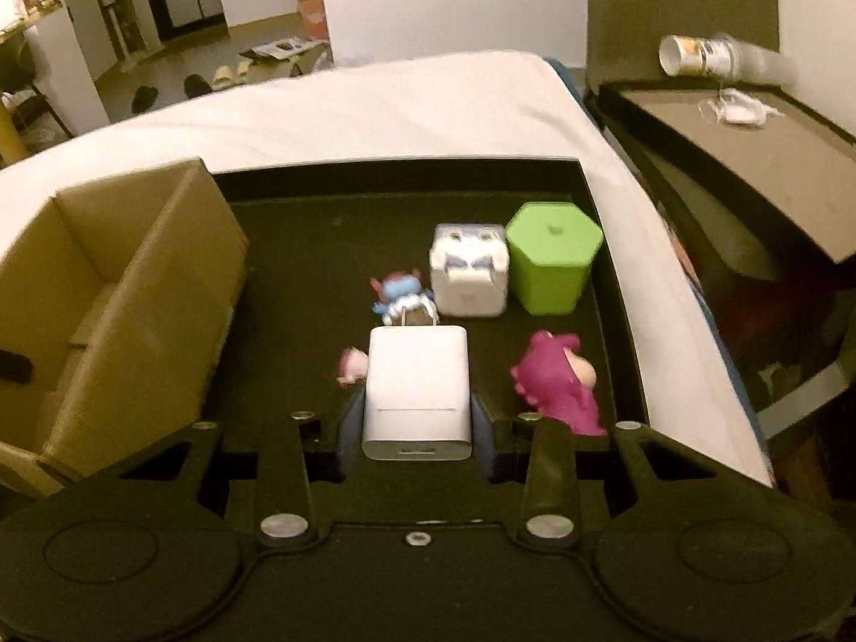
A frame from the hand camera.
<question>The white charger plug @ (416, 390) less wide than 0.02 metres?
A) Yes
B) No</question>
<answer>B</answer>
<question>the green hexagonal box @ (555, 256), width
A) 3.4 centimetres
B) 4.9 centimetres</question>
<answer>B</answer>
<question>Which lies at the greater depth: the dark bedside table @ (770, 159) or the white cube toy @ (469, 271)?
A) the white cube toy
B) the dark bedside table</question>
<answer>B</answer>
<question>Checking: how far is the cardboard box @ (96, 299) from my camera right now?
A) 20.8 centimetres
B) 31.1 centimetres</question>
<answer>B</answer>
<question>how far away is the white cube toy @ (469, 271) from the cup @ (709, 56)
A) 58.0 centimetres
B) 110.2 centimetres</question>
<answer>A</answer>
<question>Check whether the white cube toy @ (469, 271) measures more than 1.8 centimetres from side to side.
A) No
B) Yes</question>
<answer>B</answer>
